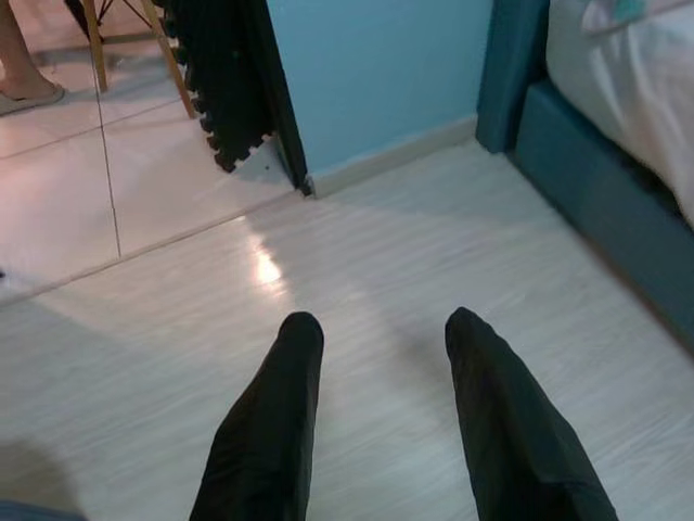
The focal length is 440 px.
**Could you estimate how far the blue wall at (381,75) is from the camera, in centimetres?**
82.4 centimeters

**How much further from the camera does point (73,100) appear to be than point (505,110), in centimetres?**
33.3 centimeters

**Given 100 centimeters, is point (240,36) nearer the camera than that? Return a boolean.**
True

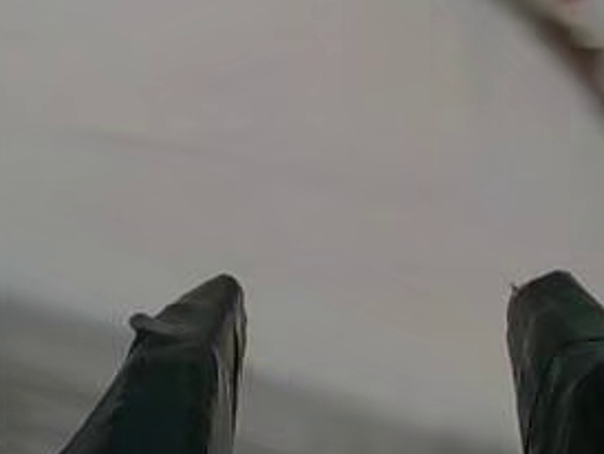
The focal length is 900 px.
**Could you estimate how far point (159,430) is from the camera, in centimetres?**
7.2 centimeters

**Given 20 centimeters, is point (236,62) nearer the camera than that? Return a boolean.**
False

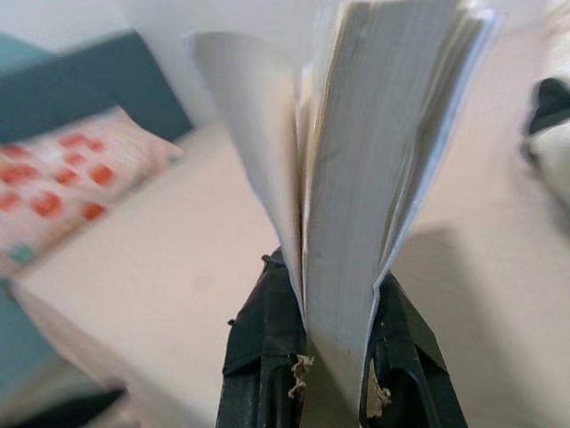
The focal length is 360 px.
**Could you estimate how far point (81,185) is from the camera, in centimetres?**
98.1 centimeters

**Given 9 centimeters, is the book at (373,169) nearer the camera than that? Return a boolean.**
True

